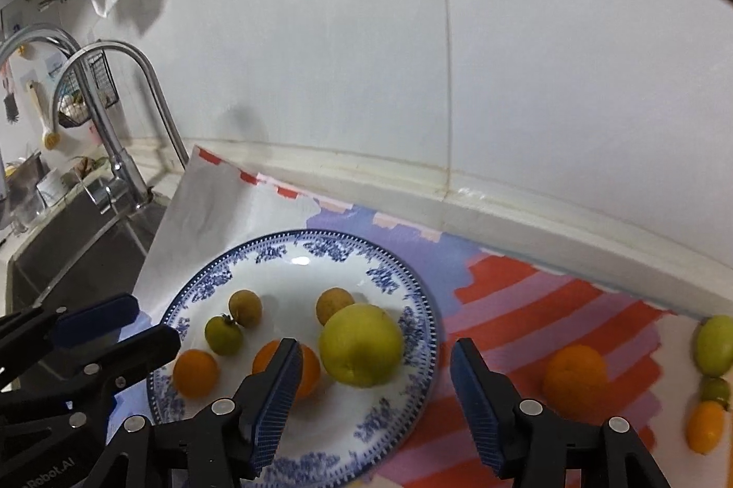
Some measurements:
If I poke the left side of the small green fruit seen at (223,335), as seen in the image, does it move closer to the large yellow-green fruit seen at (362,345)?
Yes.

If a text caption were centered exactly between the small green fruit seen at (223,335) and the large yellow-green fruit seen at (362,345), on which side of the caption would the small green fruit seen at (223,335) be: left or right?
Left.

